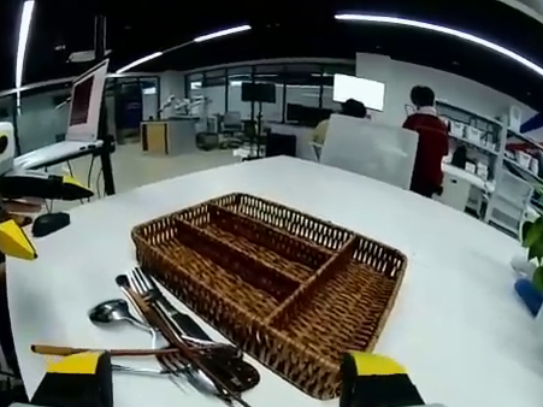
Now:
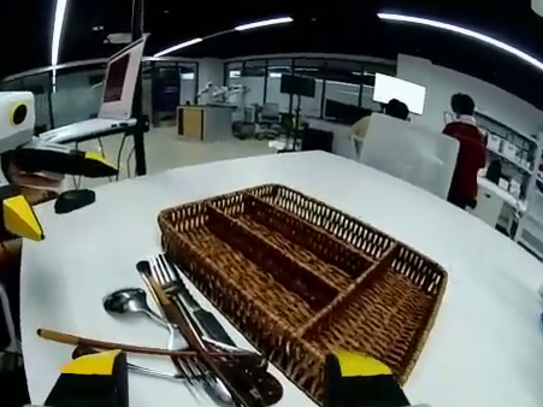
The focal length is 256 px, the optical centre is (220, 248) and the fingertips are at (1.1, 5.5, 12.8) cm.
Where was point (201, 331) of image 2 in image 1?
[180, 331]
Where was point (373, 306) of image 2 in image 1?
[338, 295]
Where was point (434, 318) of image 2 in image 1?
[394, 298]
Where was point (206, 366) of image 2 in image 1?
[188, 360]
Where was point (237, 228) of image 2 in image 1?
[205, 237]
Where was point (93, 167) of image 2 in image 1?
[70, 191]
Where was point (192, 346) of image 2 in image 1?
[173, 344]
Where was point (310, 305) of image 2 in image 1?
[276, 299]
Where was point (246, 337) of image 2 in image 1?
[220, 332]
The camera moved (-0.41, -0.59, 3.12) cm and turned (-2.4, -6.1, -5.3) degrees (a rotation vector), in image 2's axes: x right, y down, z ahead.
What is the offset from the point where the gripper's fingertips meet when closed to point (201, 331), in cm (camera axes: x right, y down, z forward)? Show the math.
In image 1: (180, 331)
Lens distortion: small
Without the rotation = (180, 331) rotated by (2.4, 6.1, 5.3) degrees = (201, 316)
Disparity in y = 316 - 331 = -15 px
Pixels from centre = 316 - 248 = 68 px
Depth = (focal length * move down - pixels from centre * move ahead) / disparity = (256 * (-0.59) - 68 * 3.12) / (-15) = (-151.04 - 212.16) / (-15) = -363.2 / (-15) = 24.2 cm
Right of the camera ≈ -1.9 cm
Down from the camera ≈ 8.2 cm
From the fingertips = (right, down, depth) - fingertips = (-1.9, 8.2, 24.2) - (1.1, 5.5, 12.8) = (-3.0, 2.7, 11.4) cm
Between the fingers? no
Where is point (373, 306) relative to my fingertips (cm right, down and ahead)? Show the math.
In image 1: (338, 295)
Lens distortion: too large to triangulate
Estimated depth ≈ 26.6 cm
Right of the camera ≈ 18.7 cm
Down from the camera ≈ 7.1 cm
From the fingertips = (right, down, depth) - fingertips = (18.7, 7.1, 26.6) - (1.1, 5.5, 12.8) = (17.6, 1.6, 13.8) cm
Between the fingers? no
